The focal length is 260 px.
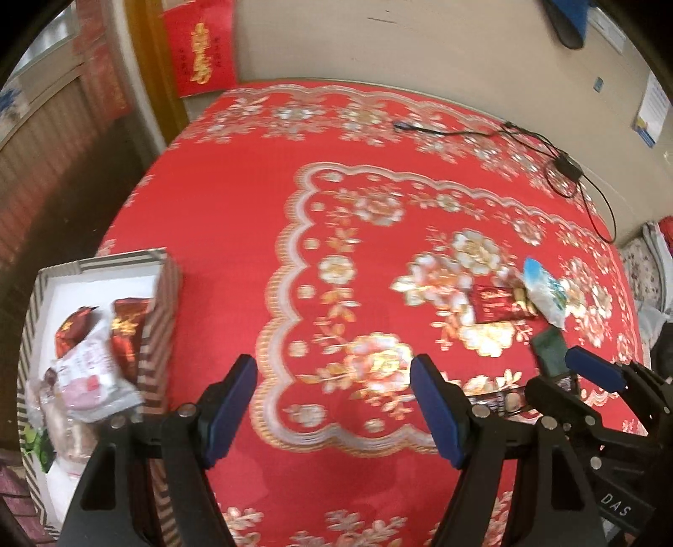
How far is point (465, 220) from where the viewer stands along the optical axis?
241 mm

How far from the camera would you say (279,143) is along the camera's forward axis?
27.9cm

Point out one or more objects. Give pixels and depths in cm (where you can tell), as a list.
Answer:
- red banner [202,46]
- red floral cloth [236,219]: 22.3 cm
- striped box [162,333]: 15.5 cm

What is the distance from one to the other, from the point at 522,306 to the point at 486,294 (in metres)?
0.041

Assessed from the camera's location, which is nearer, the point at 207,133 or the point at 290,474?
the point at 290,474

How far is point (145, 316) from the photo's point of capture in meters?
0.153

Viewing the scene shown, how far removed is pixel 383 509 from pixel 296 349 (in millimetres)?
135

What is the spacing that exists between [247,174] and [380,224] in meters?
0.155

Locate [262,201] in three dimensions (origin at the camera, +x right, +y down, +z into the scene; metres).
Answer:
(-0.069, -0.086, 0.234)

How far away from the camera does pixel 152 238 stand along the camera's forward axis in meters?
0.211

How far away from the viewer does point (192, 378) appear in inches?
6.34

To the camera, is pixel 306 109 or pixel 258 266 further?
pixel 306 109

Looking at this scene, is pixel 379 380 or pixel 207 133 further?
pixel 207 133

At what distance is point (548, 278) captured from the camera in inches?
7.07

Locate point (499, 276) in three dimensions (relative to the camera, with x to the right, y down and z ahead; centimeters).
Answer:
(16.3, -1.3, 21.4)

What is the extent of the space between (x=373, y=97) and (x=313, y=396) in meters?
0.467

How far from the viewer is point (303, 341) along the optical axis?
179 millimetres

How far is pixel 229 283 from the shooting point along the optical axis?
0.641ft
